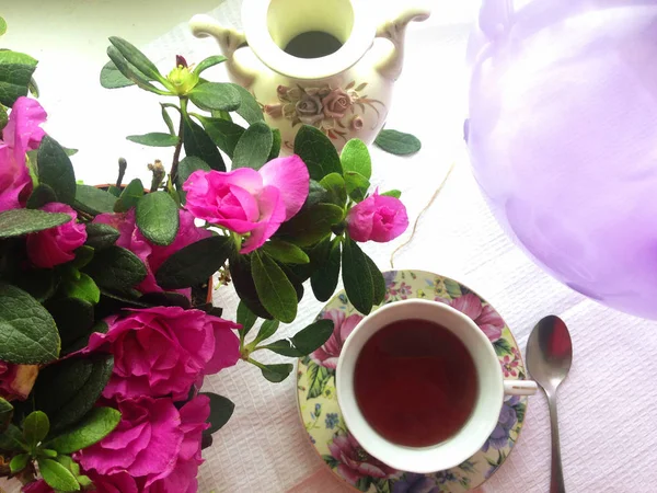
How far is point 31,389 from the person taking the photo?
322 mm

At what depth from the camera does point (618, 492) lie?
59 cm

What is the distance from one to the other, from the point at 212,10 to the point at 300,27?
17cm

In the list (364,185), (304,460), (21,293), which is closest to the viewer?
(21,293)

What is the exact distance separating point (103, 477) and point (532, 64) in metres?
0.42

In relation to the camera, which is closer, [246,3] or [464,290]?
[246,3]

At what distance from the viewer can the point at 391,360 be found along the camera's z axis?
616mm

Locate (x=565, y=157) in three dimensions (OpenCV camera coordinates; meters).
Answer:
(0.18, -0.07, 0.47)

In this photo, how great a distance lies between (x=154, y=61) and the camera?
26.7 inches

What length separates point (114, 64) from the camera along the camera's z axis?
1.26 feet

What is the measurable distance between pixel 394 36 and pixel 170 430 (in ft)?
1.23

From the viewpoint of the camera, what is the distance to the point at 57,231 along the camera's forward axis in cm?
30

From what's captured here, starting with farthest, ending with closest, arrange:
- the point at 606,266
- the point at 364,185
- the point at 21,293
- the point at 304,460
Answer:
the point at 304,460, the point at 606,266, the point at 364,185, the point at 21,293

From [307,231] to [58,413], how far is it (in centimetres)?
16

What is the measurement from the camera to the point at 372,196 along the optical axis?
35 cm

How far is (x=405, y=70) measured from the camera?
0.70 metres

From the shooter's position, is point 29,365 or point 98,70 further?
point 98,70

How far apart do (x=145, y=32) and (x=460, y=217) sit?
0.40 meters

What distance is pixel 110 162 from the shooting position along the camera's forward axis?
0.66 meters

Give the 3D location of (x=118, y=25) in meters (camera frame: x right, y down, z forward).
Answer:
(-0.23, -0.25, 0.70)

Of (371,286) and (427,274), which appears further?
(427,274)

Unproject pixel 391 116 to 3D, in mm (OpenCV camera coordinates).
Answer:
(69, -143, 690)

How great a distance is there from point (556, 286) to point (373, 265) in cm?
31
